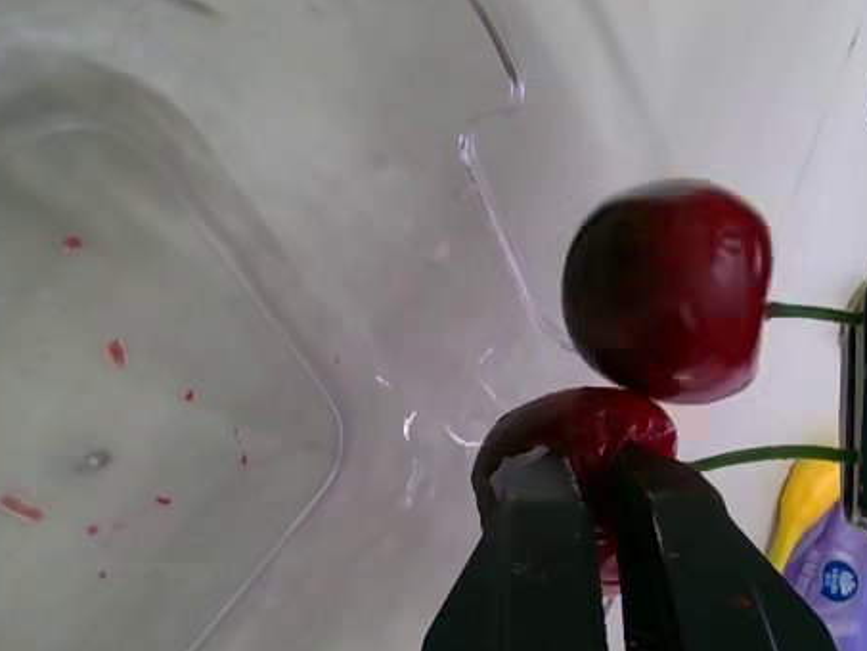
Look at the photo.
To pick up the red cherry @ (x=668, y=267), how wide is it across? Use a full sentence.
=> The red cherry @ (x=668, y=267) is approximately 2.7 centimetres in width.
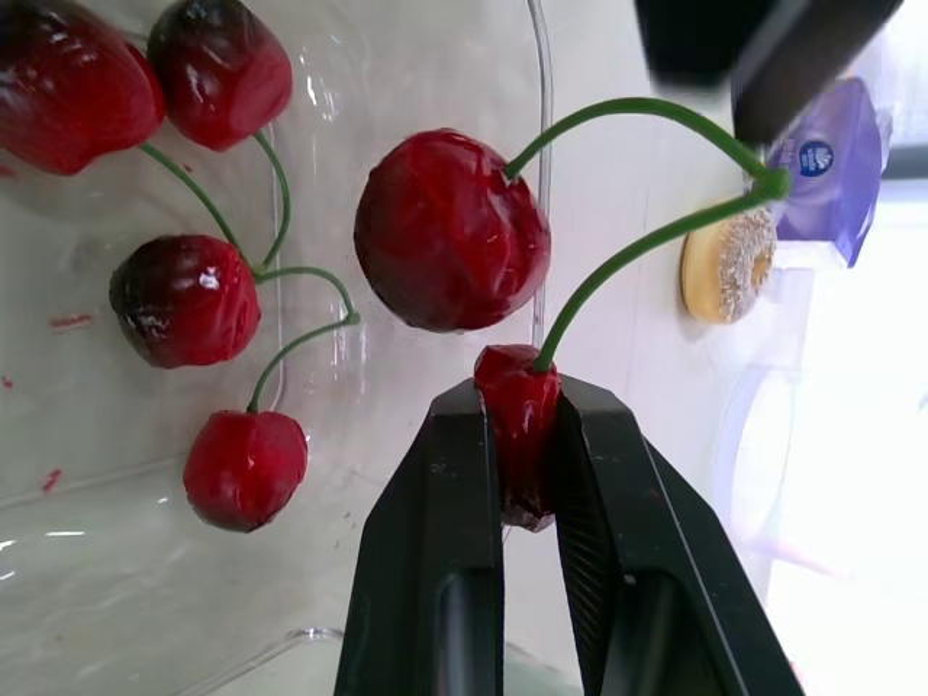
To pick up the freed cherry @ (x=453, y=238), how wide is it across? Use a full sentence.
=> The freed cherry @ (x=453, y=238) is approximately 3.0 centimetres in width.
